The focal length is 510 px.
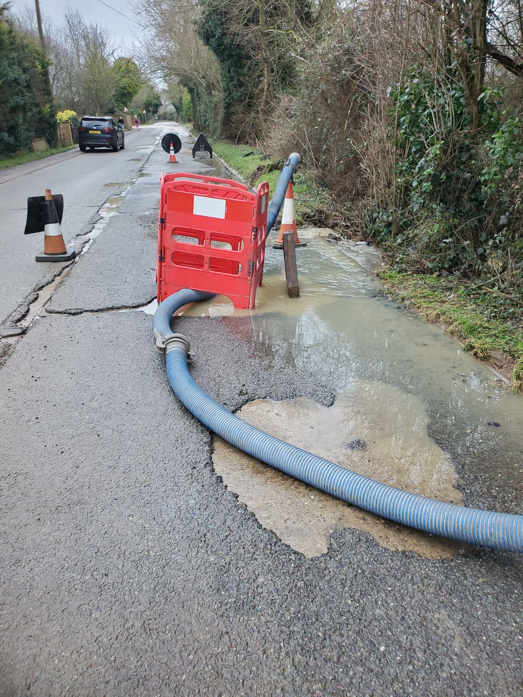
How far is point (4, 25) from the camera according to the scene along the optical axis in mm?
22578

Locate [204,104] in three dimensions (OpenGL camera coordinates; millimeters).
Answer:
(-3834, 16340, -34000)

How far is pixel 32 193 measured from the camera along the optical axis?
13141mm

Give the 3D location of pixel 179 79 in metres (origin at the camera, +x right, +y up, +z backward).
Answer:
(-6.16, 20.14, -38.09)

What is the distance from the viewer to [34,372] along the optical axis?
3.92 metres

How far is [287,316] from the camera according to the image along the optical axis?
5.08m

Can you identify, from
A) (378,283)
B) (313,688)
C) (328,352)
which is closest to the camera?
(313,688)

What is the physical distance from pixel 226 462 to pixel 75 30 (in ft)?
194

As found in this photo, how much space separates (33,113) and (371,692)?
3191 cm

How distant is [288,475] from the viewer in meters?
2.80

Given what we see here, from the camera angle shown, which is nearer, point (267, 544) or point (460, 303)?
point (267, 544)

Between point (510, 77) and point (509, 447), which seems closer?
point (509, 447)

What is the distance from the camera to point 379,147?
23.2 ft

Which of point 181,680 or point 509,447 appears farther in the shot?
point 509,447

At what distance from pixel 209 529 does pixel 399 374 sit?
2.11 meters

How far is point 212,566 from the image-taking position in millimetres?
2193

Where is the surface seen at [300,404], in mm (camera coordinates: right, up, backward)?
(269, -389, -3502)

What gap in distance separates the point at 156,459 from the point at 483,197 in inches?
174

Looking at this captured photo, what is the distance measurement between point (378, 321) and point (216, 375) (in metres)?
1.89

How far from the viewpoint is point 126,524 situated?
95.6 inches

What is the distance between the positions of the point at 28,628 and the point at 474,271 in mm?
5206

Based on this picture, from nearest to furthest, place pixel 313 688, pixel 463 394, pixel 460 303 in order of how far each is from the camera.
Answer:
pixel 313 688 → pixel 463 394 → pixel 460 303

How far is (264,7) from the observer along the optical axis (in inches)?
707
